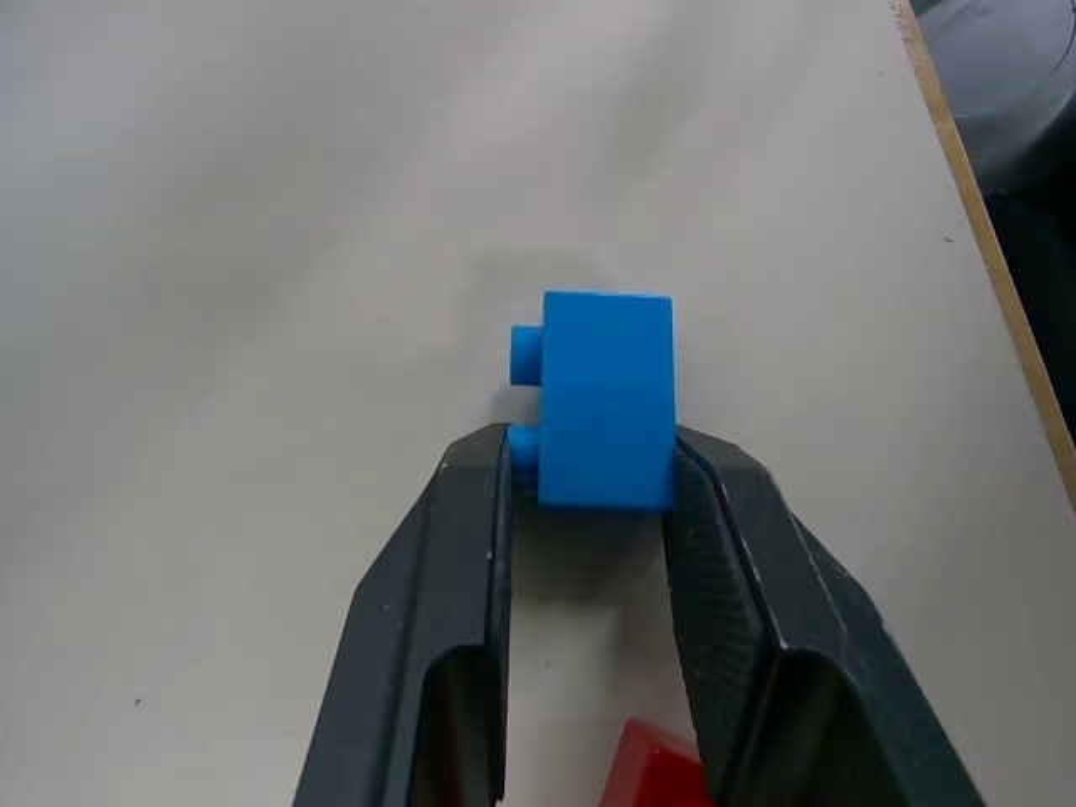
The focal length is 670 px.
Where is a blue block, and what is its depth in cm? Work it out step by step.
Location: (606, 399)
Endpoints: (590, 508), (595, 293)
Apparent span = sqrt((595 - 590)**2 + (508 - 293)**2) = 215 px
True span ~ 2.9 cm
Depth = focal length * true span / apparent span = 670 * 2.9 / 215 = 9.0 cm
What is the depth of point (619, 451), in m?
0.087
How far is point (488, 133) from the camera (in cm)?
13.2
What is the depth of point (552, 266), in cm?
12.2
